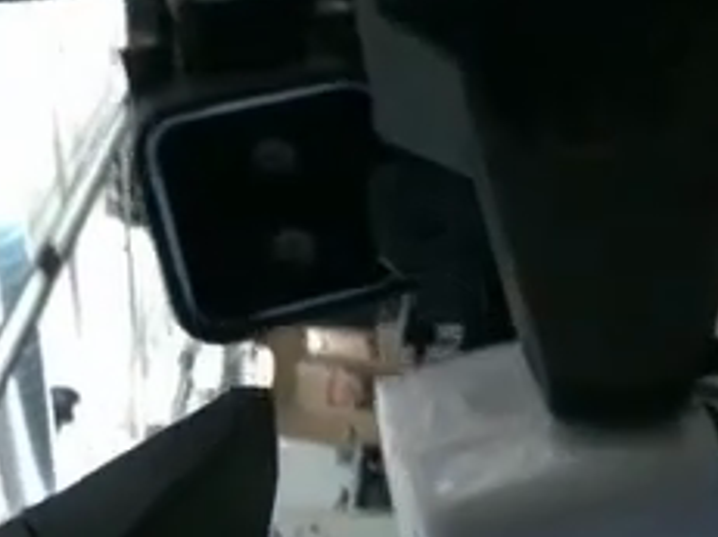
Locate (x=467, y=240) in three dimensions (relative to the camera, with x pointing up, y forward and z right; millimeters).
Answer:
(4, 154, 17)

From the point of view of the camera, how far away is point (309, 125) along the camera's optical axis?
0.167 m

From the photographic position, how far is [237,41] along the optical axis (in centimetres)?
16.6

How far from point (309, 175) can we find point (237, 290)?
0.024 m

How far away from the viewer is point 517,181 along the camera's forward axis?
95 millimetres

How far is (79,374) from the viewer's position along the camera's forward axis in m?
4.994

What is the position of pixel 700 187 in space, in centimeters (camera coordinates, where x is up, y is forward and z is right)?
(0.7, 9.0, 3.1)

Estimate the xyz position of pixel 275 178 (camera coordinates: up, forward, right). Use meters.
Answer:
(0.015, 0.170, -0.013)

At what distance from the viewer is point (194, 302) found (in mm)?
175

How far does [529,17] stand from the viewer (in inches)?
4.29

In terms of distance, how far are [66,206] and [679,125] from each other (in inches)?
173.98

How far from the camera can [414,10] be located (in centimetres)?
11.3

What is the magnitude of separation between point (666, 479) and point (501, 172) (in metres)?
0.033

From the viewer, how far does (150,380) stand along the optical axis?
512.5 cm

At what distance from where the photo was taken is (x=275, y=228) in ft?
0.570
